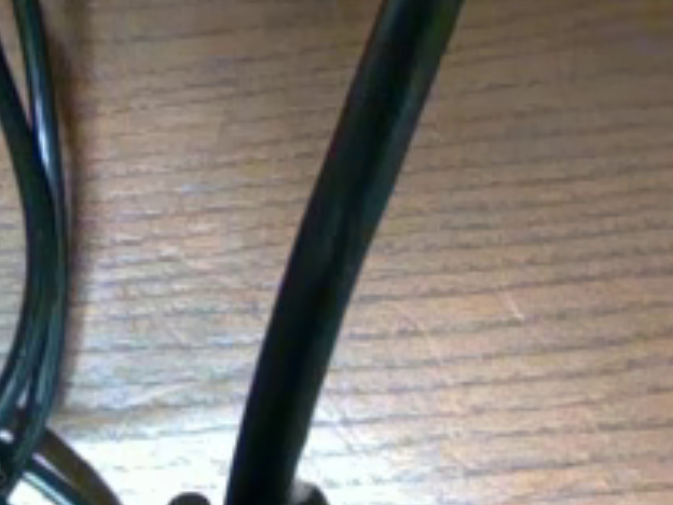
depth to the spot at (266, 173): 0.19 meters
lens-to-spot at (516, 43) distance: 0.19 meters
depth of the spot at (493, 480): 0.20 meters
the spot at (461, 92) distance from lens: 0.19 meters
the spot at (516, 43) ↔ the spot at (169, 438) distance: 0.09 meters
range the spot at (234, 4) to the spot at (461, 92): 0.04 meters
